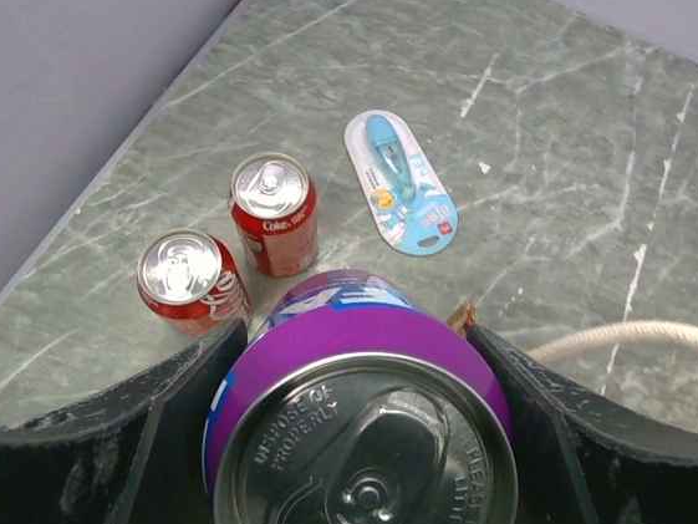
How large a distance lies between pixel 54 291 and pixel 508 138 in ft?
1.52

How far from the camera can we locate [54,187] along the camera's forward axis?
18.22 inches

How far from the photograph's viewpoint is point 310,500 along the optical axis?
86 millimetres

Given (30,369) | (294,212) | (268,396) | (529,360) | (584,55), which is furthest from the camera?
(584,55)

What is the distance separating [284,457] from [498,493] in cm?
4.2

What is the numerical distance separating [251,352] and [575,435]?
63mm

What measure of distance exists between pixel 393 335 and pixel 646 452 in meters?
0.05

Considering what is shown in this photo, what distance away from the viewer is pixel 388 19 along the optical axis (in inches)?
22.45

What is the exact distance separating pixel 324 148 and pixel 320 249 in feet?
0.36

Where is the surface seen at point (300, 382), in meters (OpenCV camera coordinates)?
(-0.009, 0.022, 0.088)

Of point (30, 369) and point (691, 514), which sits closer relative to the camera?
point (691, 514)

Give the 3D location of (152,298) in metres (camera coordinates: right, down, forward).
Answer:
(-0.126, 0.023, 0.316)

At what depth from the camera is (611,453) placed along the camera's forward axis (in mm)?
68

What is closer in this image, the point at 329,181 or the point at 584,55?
the point at 329,181

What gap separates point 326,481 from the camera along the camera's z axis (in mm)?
86

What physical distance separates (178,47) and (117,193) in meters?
0.19

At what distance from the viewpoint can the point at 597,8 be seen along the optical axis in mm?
583

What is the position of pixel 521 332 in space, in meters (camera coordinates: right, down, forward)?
(0.158, 0.065, 0.438)

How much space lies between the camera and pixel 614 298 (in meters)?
0.46

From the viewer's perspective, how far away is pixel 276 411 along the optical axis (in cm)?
8.7

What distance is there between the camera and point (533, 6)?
1.945 feet

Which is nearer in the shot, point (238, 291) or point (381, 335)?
point (381, 335)

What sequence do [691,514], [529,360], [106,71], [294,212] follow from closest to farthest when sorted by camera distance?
[691,514]
[529,360]
[294,212]
[106,71]
